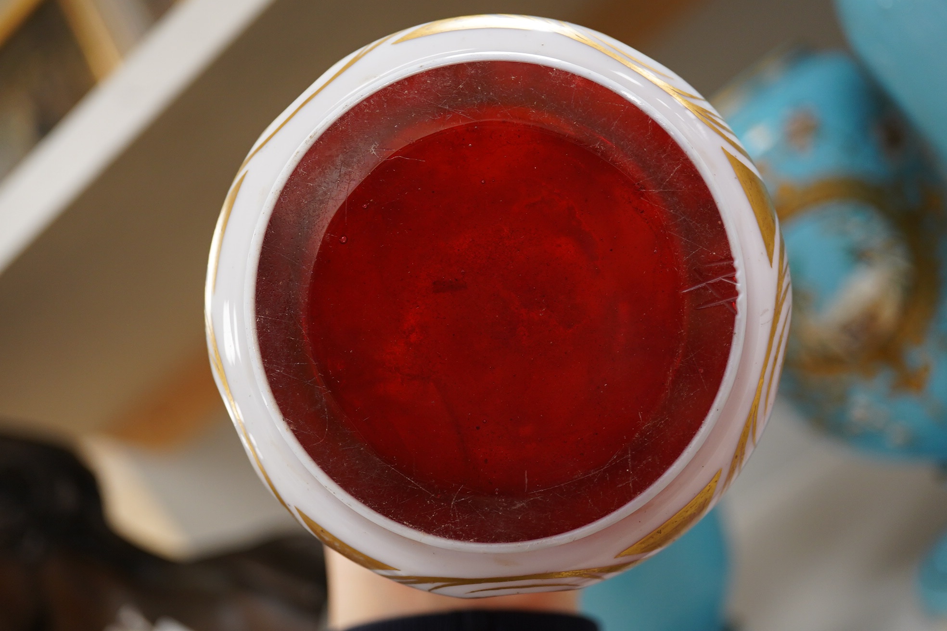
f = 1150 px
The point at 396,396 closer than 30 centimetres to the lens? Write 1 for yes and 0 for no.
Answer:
1
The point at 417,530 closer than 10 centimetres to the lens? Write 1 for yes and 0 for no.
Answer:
0
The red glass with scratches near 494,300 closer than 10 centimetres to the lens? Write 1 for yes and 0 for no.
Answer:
0
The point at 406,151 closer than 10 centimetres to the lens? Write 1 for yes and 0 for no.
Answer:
0
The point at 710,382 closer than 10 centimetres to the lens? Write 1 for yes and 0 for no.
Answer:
0
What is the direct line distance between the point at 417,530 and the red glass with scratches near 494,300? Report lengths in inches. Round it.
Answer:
They're about 2 inches apart.
